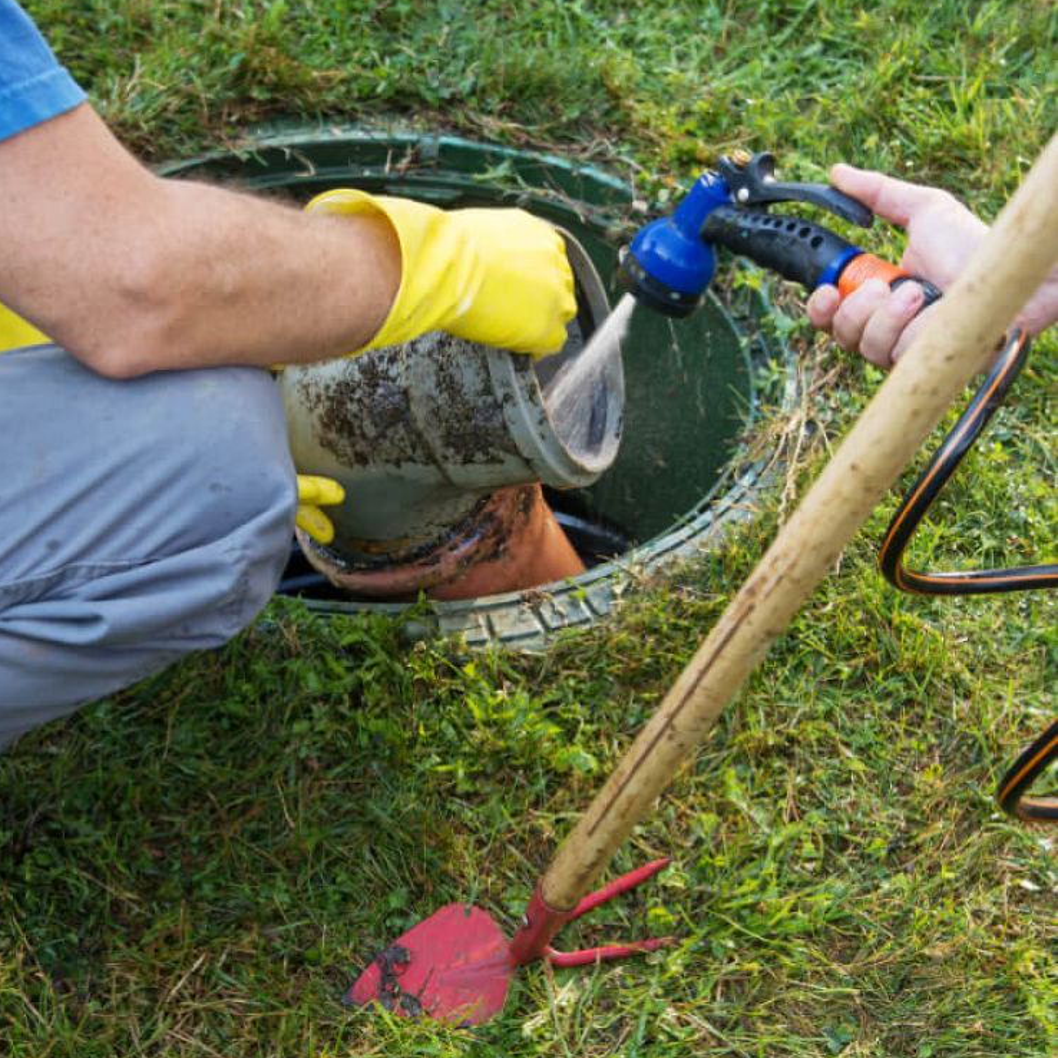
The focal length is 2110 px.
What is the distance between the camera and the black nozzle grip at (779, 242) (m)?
1.679 m
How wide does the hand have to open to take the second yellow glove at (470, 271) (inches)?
4.0 in
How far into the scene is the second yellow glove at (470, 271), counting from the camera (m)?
1.626 m
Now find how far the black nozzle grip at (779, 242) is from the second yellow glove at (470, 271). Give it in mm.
254 mm
